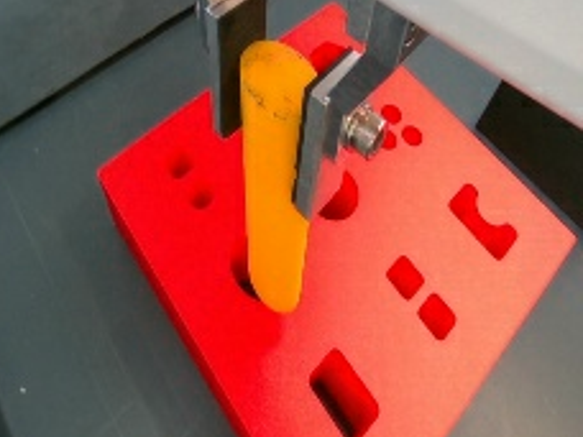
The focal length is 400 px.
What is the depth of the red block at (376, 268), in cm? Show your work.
Actual span ~ 23.6 cm
Edges: (203, 369), (521, 184)
Span in pixels = sqrt((521 - 203)**2 + (369 - 184)**2) = 368 px
Depth = focal length * actual span / span in pixels = 400 * 23.6 / 368 = 25.7 cm
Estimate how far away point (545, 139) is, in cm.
31.8
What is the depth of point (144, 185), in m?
0.265
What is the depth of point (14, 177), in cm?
32.2
